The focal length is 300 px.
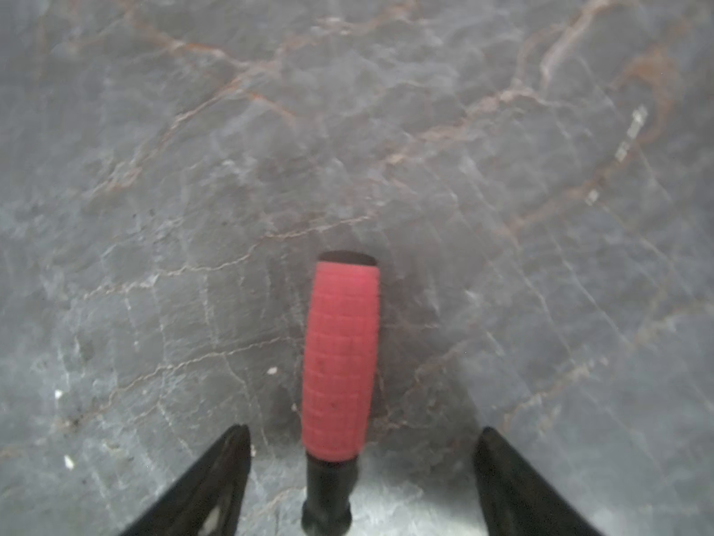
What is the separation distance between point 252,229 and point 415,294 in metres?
0.063

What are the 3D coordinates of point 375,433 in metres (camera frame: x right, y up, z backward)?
(0.006, -0.053, -0.102)

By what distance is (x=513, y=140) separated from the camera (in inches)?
3.99

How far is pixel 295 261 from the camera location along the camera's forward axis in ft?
0.359

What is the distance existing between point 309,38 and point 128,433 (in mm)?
154

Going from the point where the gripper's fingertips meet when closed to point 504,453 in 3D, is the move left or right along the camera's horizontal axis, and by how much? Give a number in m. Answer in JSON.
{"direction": "right", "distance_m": 0.038}

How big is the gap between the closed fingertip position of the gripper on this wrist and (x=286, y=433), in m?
0.029

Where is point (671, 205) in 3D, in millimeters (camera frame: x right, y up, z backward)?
(101, 19, -94)

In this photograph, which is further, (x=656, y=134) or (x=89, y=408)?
(x=89, y=408)

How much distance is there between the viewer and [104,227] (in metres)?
0.120

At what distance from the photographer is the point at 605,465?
92 millimetres

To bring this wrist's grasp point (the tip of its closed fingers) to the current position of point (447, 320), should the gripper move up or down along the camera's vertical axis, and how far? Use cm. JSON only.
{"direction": "up", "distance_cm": 3.4}

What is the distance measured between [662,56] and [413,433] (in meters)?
0.143

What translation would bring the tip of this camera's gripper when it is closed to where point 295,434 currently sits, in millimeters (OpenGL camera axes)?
(-23, -4, -11)

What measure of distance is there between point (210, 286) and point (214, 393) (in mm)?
36

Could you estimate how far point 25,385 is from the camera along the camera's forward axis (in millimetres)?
121

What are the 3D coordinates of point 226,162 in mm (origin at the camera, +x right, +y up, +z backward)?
(-49, 37, -115)

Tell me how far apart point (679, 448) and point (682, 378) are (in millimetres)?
20

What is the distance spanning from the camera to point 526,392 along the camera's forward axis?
0.097 m

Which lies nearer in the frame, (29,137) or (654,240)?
(654,240)

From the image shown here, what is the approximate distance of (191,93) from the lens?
0.389 ft

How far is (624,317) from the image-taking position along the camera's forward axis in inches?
3.70

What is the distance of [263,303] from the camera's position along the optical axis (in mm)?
110

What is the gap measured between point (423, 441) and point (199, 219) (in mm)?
109

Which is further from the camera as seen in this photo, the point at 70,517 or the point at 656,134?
the point at 70,517
